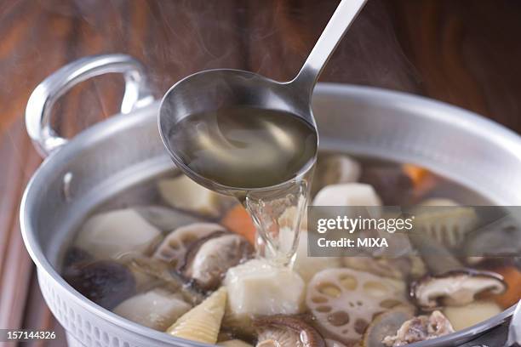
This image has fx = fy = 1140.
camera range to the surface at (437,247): 638 mm
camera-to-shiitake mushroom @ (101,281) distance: 604 mm
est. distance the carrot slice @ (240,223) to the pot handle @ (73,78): 127 mm
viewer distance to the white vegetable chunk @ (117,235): 645 mm
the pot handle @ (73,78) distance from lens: 654 mm
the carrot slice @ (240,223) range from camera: 652 mm
